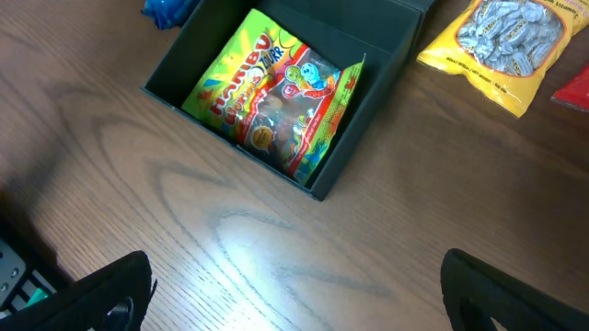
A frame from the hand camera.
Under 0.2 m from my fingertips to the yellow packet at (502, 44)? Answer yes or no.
No.
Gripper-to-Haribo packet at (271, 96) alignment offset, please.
0.023 m left, 0.006 m up.
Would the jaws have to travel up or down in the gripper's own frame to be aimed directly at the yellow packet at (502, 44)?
Up.
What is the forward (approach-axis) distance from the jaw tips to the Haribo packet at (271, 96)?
About 0.244 m.
